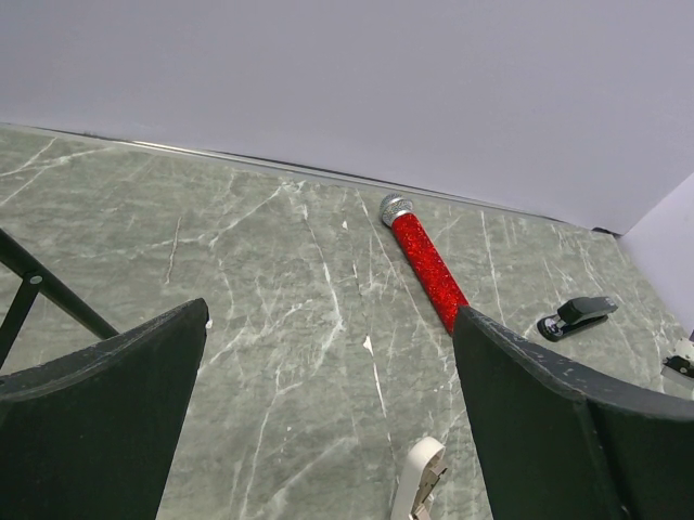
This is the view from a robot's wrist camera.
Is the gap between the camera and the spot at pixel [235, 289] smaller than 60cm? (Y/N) Y
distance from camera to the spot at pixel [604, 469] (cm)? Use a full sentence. Along the camera's viewing axis, the spot at pixel [604, 469] is 6.2cm out.
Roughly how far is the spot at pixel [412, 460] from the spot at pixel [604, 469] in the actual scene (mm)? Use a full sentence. The actual distance between the spot at pixel [412, 460] and the spot at pixel [604, 469] is close to 265mm.
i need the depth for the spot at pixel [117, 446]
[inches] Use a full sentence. From where the picture was taken, the spot at pixel [117, 446] is about 3.6in away.
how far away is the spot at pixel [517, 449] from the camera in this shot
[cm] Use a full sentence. Relative to the camera, the spot at pixel [517, 449] sits at a depth of 9.2cm.
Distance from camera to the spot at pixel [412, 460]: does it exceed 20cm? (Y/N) Y
